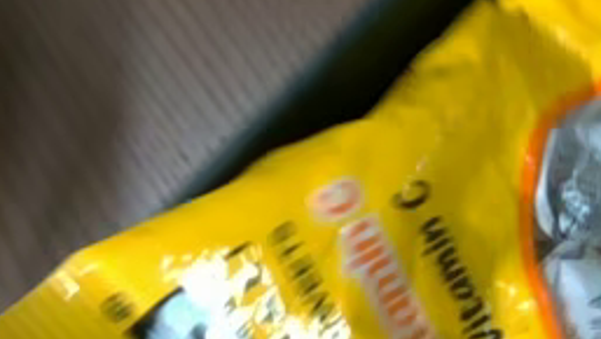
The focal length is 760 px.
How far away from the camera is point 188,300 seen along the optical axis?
0.104 meters

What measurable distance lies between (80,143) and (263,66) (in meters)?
0.059

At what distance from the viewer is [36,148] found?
227 millimetres

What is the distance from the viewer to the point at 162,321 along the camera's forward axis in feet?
0.347

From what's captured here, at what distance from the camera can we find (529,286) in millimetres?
103

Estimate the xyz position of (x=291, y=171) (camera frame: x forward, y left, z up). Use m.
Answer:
(0.105, 0.001, 0.000)

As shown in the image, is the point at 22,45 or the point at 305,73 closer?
the point at 305,73

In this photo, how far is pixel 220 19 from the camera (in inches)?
7.94

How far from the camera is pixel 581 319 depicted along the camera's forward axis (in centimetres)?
10.1

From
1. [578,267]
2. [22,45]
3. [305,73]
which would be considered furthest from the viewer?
[22,45]

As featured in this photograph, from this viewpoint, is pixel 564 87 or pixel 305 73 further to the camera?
pixel 305 73

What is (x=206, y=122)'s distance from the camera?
203 mm

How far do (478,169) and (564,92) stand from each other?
2.0 centimetres

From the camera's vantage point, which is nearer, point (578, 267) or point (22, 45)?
point (578, 267)

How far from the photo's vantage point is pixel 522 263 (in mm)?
104

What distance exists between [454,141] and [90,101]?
0.454 ft

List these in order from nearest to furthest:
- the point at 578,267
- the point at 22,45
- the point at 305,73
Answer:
the point at 578,267
the point at 305,73
the point at 22,45

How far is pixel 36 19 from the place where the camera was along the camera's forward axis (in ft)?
0.747

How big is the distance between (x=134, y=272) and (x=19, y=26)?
0.476ft

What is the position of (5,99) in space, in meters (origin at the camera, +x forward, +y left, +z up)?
(0.232, 0.082, 0.019)

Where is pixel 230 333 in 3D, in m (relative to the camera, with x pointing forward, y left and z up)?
(0.102, 0.009, -0.022)
